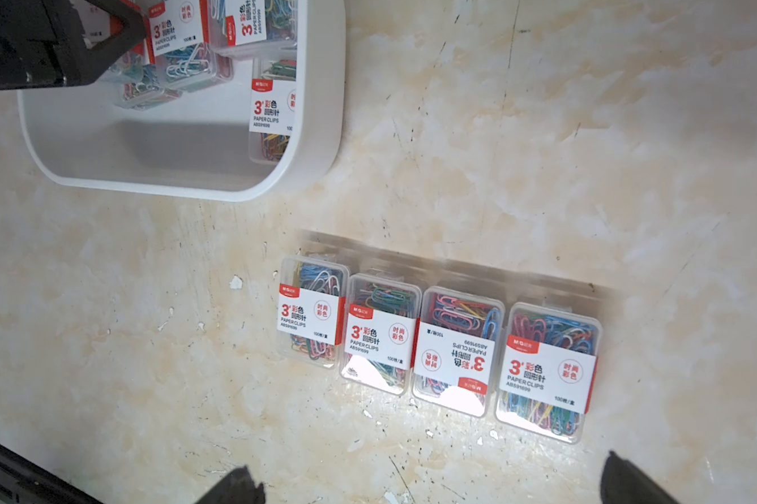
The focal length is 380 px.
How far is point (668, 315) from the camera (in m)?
0.219
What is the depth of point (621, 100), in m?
0.216
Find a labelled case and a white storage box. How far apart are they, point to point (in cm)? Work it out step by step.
Labelled case: pixel (380, 294), depth ≈ 25.2 cm
White storage box: pixel (172, 148), depth ≈ 31.7 cm
Gap across the image ≈ 21.2 cm
Depth gap = 31.7 - 25.2 = 6.5 cm
Total distance = sqrt(gap across the image^2 + depth gap^2) = sqrt(21.2^2 + 6.5^2) = 22.2 cm
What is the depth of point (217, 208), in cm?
31.3
